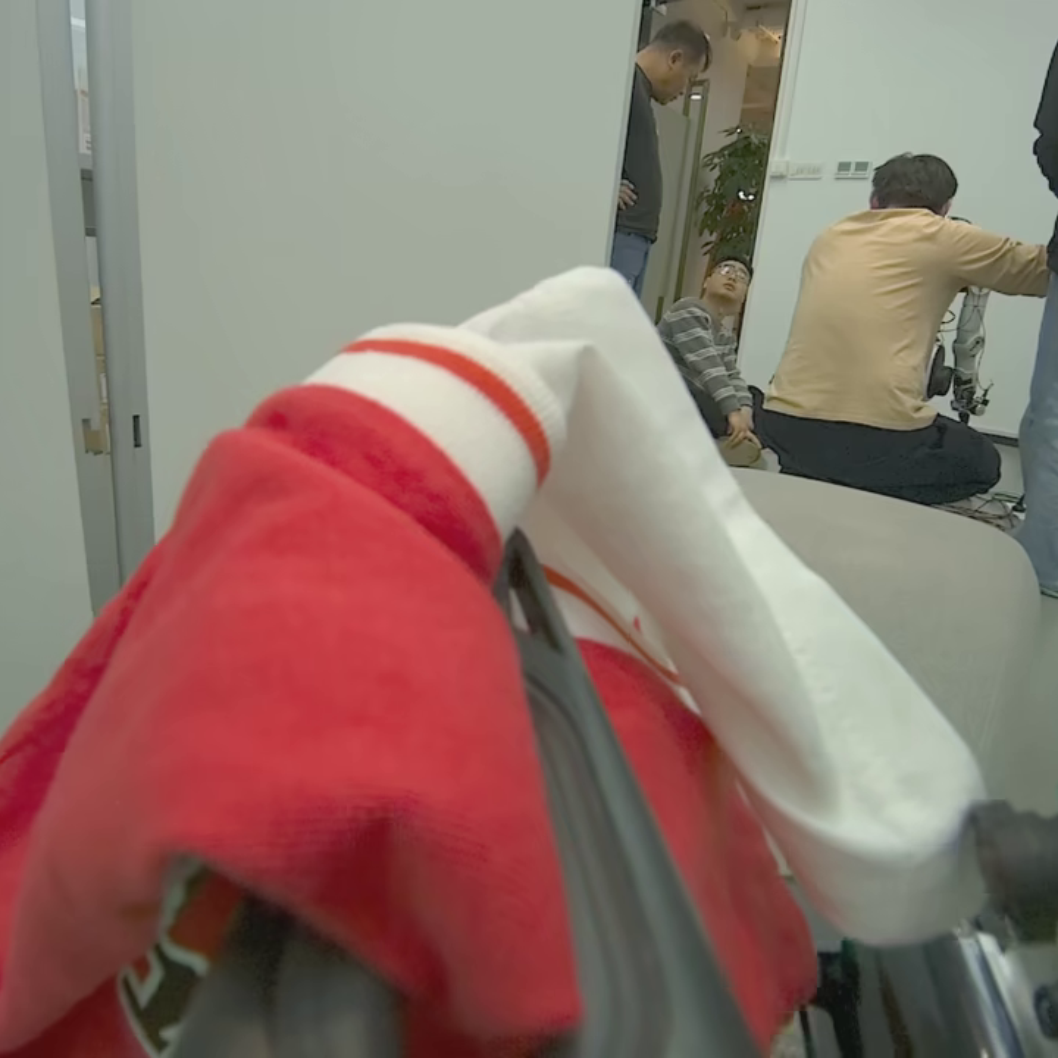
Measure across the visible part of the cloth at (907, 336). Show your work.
Real size ~ 51.4 cm
Edges: (881, 428), (941, 218)
Size in pixels = sqrt((941 - 881)**2 + (428 - 218)**2) = 218 px
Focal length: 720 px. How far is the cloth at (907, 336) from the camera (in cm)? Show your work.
Distance from the camera = focal length * real size / size in pixels = 720 * 51.4 / 218 = 169.8 cm
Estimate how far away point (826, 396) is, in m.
1.840
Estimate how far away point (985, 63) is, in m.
2.874
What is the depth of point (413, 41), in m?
0.905
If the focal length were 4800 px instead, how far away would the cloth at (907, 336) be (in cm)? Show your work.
Distance from the camera = focal length * real size / size in pixels = 4800 * 51.4 / 218 = 1131.7 cm
